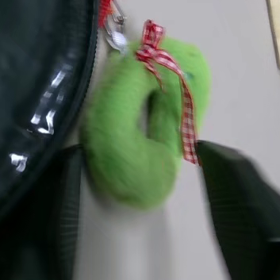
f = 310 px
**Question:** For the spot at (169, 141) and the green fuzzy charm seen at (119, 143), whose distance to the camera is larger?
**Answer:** The spot at (169, 141)

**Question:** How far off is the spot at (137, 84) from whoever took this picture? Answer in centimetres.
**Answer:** Around 10.6 cm

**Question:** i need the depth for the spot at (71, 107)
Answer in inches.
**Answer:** Around 3.4 in

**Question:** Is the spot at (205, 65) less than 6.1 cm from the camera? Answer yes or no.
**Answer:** No

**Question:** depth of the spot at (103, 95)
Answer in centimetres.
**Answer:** Around 9.8 cm

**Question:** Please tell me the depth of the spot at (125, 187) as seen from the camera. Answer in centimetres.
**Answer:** Around 9.6 cm

